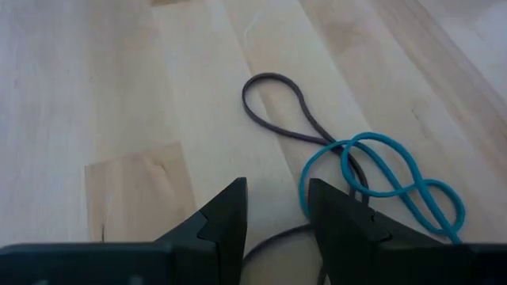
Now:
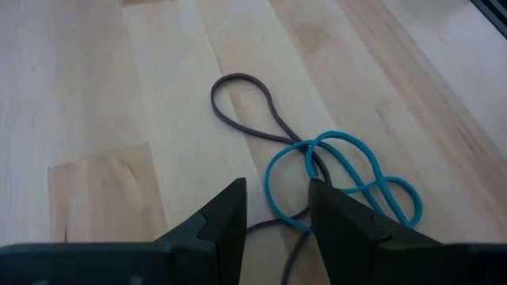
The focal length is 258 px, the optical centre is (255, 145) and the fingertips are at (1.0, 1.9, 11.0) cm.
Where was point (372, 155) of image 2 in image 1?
[410, 157]
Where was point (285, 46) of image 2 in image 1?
[315, 44]
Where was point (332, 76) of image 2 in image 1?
[364, 75]
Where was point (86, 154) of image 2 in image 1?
[119, 154]
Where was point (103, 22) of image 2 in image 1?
[133, 22]
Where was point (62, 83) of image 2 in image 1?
[94, 84]
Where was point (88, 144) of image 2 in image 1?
[121, 143]
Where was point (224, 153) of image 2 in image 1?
[257, 154]
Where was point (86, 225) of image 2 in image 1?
[122, 222]
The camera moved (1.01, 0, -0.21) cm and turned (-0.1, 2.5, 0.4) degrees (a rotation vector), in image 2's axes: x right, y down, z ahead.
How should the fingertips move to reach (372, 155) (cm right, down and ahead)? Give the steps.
Match in image 1: (410, 157)
Lens distortion: small
With the camera's turn undone = (410, 157) rotated by (0.1, -2.5, -0.4) degrees = (395, 155)
Disparity in x = 395 − 372 = 23 px
Pixels from centre = 395 − 255 = 140 px
Depth = (focal length × move right − pixels from centre × move ahead) ÷ disparity = (258 × 1.01 − 140 × (-0.21)) ÷ 23 = (260.58 − (-29.4)) ÷ 23 = 289.98 ÷ 23 = 12.6 cm
Right of the camera = (x − centre x) × depth ÷ focal length = (372 − 255) × 12.6 ÷ 258 = 5.7 cm
Down from the camera = (y − centre y) × depth ÷ focal length = (155 − 145) × 12.6 ÷ 258 = 0.5 cm
From the fingertips = (right, down, depth) − fingertips = (5.7, 0.5, 12.6) − (1.0, 1.9, 11.0) = (4.7, -1.4, 1.6) cm
Would the fingertips close on that exact spot? no
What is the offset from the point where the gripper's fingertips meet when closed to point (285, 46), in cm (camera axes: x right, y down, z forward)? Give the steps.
Match in image 1: (315, 44)
Lens distortion: small
With the camera's turn undone = (315, 44) rotated by (0.1, -2.5, -0.4) degrees = (303, 44)
Disparity in x = 303 − 285 = 18 px
Pixels from centre = 303 − 255 = 48 px
Depth = (focal length × move right − pixels from centre × move ahead) ÷ disparity = (258 × 1.01 − 48 × (-0.21)) ÷ 18 = (260.58 − (-10.08)) ÷ 18 = 270.66 ÷ 18 = 15.0 cm
Right of the camera = (x − centre x) × depth ÷ focal length = (285 − 255) × 15.0 ÷ 258 = 1.7 cm
Down from the camera = (y − centre y) × depth ÷ focal length = (46 − 145) × 15.0 ÷ 258 = -5.8 cm
From the fingertips = (right, down, depth) − fingertips = (1.7, -5.8, 15.0) − (1.0, 1.9, 11.0) = (0.7, -7.7, 4.0) cm
Would the fingertips close on that exact spot? no
